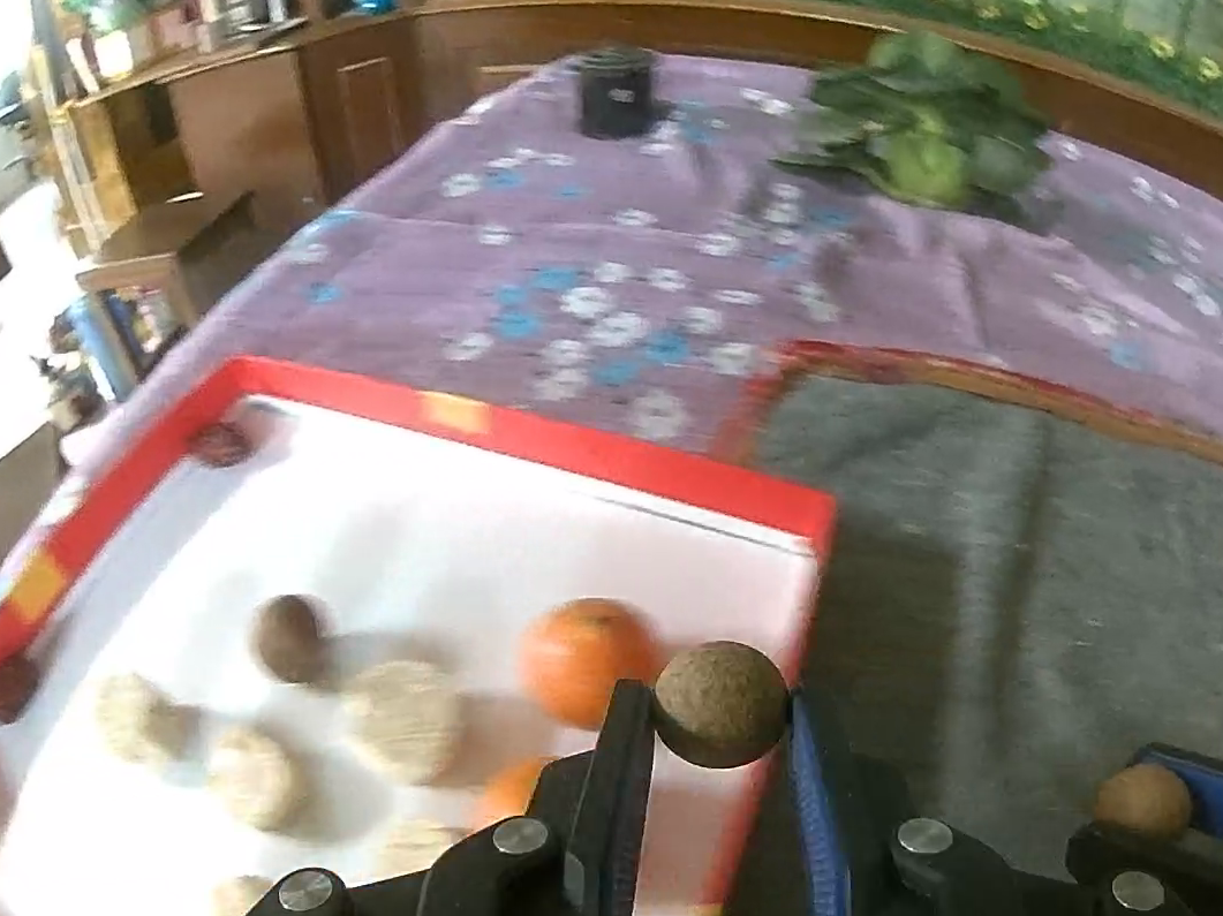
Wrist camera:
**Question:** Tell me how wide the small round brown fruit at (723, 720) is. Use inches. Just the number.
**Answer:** 0.9

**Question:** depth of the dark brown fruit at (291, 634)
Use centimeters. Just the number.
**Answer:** 16.9

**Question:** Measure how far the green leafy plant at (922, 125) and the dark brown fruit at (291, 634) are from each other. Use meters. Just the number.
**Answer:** 0.422

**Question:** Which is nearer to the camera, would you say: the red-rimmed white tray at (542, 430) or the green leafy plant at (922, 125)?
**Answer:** red-rimmed white tray

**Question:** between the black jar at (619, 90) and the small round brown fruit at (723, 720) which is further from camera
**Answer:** black jar

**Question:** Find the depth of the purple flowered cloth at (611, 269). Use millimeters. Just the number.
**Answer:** 342

